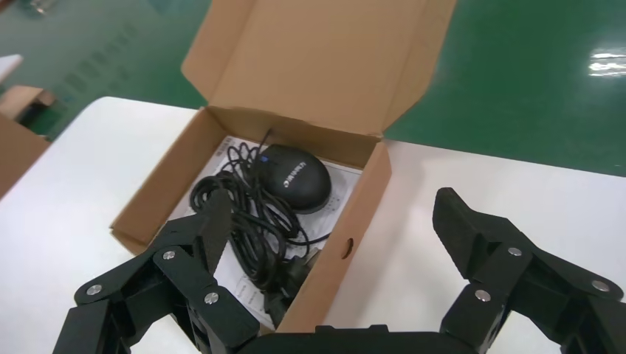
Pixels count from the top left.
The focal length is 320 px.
What's the spatial distance between point (11, 153) and the mouse near (296, 177), in cm? Number only. Answer: 114.9
Which is the closer of the two, point (11, 153) or point (410, 153)? Answer: point (410, 153)
Compare point (57, 220) with point (411, 293): which one is closer to the camera? Answer: point (411, 293)
From where this photo was taken, how far away is the mouse near (296, 177), in cm? Number only. Answer: 28.4
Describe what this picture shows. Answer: A black two-fingered gripper is held over a white table, where an open cardboard box contains a rounded black device and coiled black cables.
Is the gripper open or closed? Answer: The gripper is open.
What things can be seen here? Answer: Gripper fingers, cardboard box, black cables, rounded black device, paper, white table, green floor.
